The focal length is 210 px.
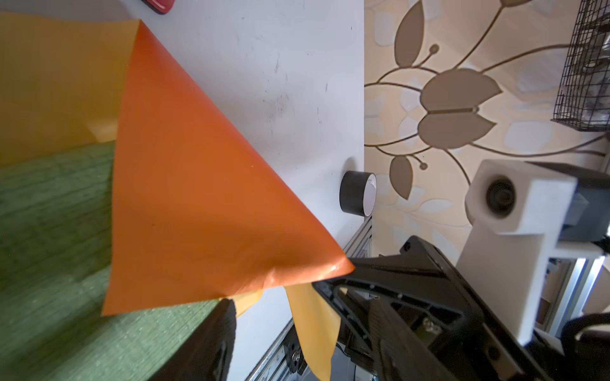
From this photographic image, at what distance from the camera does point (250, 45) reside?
21.5cm

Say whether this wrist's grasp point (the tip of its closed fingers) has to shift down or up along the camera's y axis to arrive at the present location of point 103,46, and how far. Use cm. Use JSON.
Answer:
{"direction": "up", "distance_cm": 13.3}

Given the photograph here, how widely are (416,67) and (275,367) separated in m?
0.60

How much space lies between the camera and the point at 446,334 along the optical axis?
0.13 metres

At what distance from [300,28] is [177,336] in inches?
12.58

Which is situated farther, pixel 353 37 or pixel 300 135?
pixel 353 37

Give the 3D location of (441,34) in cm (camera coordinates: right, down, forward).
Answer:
(27.5, -29.3, 42.5)

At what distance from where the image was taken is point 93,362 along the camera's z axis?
0.09m

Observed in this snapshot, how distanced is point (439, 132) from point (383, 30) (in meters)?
0.25

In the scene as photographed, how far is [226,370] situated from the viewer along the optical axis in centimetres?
8.5

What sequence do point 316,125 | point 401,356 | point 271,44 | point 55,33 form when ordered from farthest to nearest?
point 316,125
point 271,44
point 55,33
point 401,356

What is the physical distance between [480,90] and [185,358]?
57.2 cm

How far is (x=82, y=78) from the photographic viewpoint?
124 millimetres

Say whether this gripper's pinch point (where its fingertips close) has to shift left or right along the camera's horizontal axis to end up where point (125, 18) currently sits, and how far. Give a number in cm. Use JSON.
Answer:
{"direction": "left", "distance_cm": 11.4}

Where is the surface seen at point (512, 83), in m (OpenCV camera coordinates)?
(0.384, -0.185, 0.391)

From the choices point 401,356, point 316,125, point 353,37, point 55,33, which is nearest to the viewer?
point 401,356

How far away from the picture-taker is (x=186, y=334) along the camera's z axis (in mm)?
114

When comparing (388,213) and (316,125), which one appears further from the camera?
(388,213)

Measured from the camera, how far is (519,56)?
37.6 centimetres

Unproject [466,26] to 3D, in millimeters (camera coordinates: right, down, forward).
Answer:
(308, -292, 402)

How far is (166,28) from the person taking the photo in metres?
0.15

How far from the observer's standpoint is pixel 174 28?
0.520ft

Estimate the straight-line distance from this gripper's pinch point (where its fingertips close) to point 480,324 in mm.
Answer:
109

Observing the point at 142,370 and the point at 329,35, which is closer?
the point at 142,370

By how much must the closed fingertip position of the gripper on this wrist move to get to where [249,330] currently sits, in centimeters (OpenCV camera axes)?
(-6.7, 11.2, 16.9)

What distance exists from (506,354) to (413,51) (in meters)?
0.52

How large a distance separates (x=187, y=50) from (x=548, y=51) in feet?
1.80
